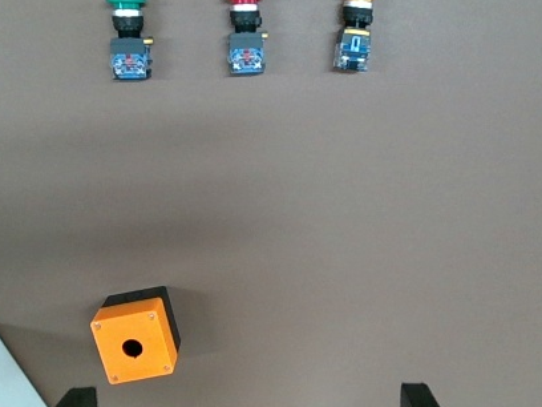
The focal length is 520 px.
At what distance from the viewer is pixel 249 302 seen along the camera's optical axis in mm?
606

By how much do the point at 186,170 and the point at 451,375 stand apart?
415 mm

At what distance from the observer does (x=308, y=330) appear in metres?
0.618

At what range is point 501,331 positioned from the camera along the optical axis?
2.053ft

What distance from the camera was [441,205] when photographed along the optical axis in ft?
1.902

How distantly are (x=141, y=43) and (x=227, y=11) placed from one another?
0.092m

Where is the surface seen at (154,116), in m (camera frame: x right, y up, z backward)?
(-0.122, 0.092, -0.546)

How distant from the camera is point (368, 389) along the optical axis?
64.3 centimetres

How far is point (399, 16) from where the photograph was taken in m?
0.524

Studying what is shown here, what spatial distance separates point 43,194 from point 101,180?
0.067m

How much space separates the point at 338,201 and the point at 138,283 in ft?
0.812

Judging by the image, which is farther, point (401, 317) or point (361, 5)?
point (401, 317)

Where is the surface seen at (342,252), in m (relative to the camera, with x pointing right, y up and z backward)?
(0.082, -0.056, -0.592)

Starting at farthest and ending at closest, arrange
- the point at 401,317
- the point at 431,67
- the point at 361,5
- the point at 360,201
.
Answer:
the point at 401,317 → the point at 360,201 → the point at 431,67 → the point at 361,5

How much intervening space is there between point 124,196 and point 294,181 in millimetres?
187

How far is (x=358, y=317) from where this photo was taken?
615 mm

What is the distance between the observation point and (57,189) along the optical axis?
1.851 ft

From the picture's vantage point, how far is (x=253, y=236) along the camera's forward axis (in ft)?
1.916

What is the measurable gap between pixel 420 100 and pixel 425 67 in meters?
0.035

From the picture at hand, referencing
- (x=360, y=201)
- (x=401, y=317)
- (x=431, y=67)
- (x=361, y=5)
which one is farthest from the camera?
(x=401, y=317)

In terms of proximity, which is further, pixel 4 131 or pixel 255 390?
pixel 255 390

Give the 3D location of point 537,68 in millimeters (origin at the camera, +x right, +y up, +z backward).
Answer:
(285, 144, -540)

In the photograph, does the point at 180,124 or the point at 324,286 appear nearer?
the point at 180,124
